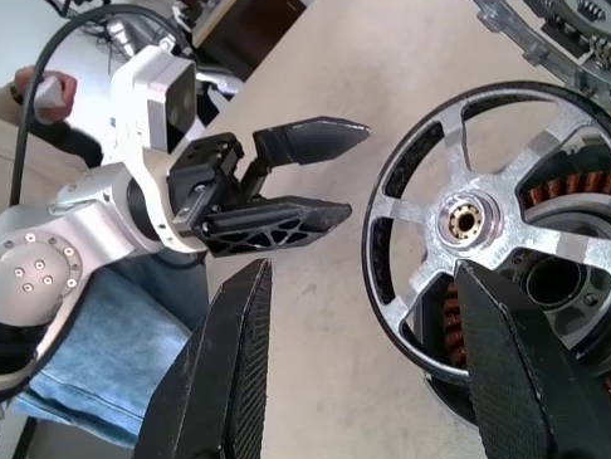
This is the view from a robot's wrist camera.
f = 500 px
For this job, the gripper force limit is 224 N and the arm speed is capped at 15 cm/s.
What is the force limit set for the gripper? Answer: The gripper force limit is 224 N.
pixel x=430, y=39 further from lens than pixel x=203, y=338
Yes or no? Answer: yes
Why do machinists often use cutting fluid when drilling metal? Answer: It cools and lubricates the cutting edge, which helps the tool last longer and cut more cleanly.
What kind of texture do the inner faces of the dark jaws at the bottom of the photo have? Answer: They have a fine, ridged grip texture.
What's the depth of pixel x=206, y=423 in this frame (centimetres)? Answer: 6.2 cm
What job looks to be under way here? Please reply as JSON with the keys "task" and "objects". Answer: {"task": "handling or assembling motor-like parts with robot grippers", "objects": ["spoked metal wheel", "part with copper-coloured windings", "robot grippers"]}
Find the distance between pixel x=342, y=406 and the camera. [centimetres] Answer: 20.5 cm
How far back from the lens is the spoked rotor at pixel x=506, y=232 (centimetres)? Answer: 11.1 cm
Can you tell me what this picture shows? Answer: A robot arm with a black two-finger gripper reaches over a light tabletop beside a spoked metal wheel and parts with copper-coloured windings, while a person in jeans sits nearby.
